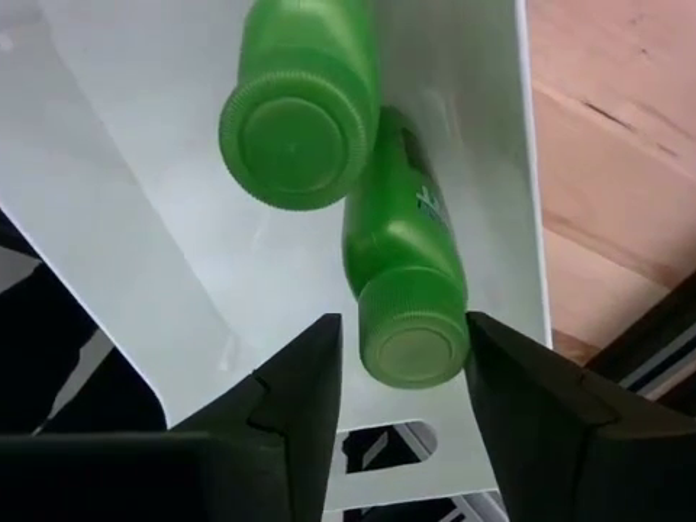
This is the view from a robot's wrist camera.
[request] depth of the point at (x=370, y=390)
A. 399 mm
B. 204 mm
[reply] B
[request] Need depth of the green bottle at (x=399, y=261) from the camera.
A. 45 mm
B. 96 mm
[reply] B
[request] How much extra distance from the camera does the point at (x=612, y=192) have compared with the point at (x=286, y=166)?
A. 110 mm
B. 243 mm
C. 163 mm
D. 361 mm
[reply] A
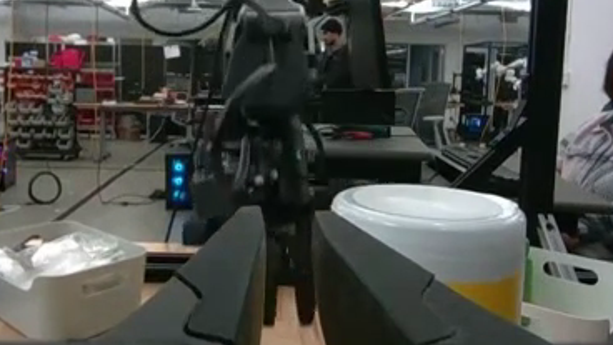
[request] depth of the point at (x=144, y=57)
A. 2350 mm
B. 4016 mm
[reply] B
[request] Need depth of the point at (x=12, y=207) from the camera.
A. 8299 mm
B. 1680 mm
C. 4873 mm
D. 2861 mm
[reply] D
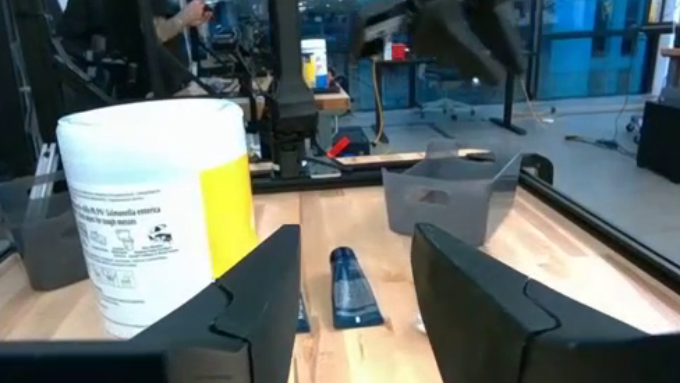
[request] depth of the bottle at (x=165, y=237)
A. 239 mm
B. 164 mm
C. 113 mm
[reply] A
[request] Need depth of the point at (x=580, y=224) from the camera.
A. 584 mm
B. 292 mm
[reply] A
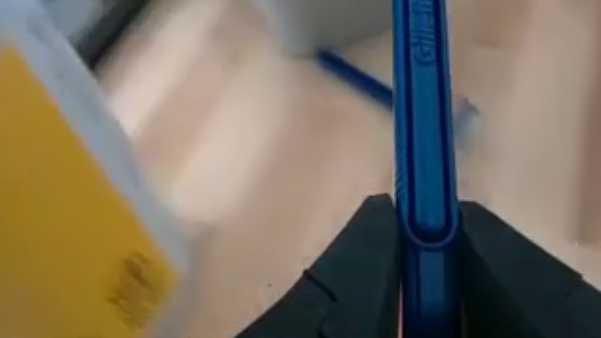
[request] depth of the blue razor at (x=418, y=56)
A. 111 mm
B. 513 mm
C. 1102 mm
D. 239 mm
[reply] A
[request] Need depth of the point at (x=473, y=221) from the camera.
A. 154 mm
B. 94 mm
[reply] B
